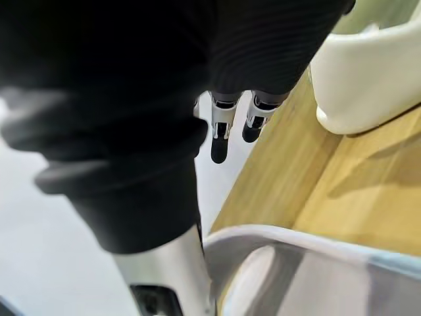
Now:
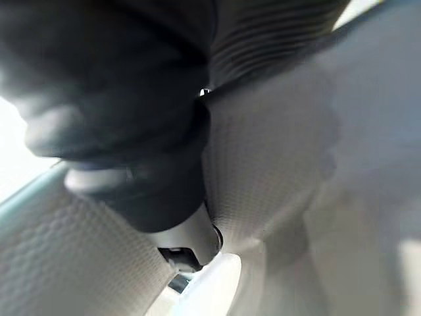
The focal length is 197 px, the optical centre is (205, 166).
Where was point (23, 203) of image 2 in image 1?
out of view
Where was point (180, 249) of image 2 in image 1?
on the gripper
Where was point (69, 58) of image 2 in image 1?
on the gripper
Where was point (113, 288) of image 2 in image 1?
out of view
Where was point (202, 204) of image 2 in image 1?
on the gripper
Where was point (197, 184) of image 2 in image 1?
on the gripper
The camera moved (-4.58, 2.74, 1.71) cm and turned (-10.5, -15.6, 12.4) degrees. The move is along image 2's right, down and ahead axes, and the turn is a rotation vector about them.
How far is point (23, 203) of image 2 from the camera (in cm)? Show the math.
Same point in image 1: out of view, so can't triangulate
Depth by eye ≈ 4.8 cm
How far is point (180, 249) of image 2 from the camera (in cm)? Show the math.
Same point in image 1: it moves with the camera, so can't triangulate
Depth by eye ≈ 7.1 cm
